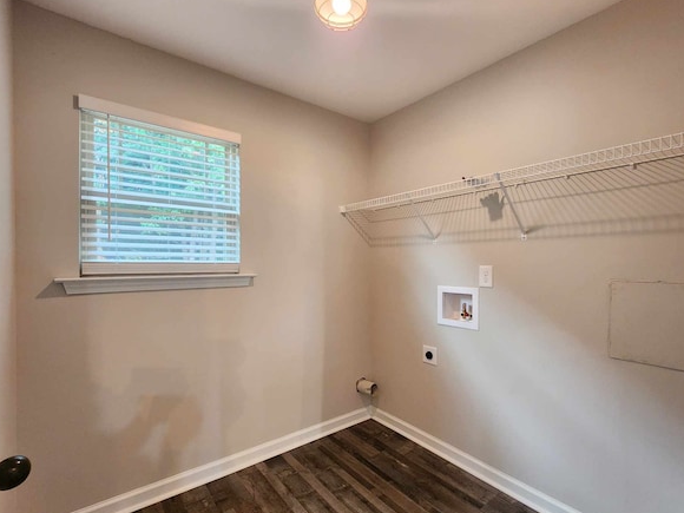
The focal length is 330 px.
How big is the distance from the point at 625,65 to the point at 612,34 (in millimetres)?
169

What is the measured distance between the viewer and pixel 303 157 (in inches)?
94.7

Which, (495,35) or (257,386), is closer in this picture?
(495,35)

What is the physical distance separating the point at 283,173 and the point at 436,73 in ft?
3.78

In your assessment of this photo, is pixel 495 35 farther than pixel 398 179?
No

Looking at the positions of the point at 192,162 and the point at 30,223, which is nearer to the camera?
the point at 30,223

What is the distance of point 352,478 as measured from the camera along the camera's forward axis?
1.96 m

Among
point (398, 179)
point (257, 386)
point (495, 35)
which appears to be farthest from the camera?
point (398, 179)

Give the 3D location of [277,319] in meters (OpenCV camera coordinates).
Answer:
(-0.44, 0.43, 2.26)

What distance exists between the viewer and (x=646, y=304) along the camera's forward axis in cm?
140

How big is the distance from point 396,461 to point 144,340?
1696 millimetres

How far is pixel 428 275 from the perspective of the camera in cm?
231

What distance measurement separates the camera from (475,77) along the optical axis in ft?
6.77

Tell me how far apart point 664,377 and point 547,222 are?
32.3 inches

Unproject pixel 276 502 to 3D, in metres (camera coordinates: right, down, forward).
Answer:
(-0.35, 1.33, 1.77)

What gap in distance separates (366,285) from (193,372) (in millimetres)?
1409

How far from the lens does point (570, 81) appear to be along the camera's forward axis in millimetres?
1655

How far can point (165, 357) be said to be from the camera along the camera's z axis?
184cm

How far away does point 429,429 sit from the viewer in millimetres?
2291

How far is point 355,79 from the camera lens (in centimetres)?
215

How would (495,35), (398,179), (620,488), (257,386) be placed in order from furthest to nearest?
(398,179) > (257,386) > (495,35) > (620,488)

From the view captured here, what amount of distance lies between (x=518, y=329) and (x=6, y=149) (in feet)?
8.17

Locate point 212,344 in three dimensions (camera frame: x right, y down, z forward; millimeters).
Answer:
(-771, 530, 1995)
